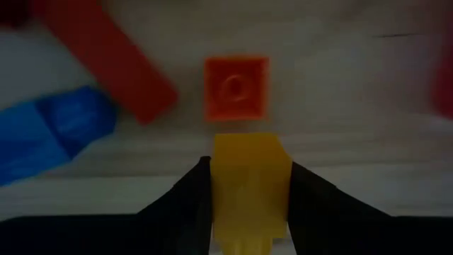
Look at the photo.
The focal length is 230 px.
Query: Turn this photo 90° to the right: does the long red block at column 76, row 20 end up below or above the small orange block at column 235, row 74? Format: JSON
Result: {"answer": "above"}
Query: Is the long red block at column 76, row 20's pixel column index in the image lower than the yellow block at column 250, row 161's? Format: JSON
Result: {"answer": "yes"}
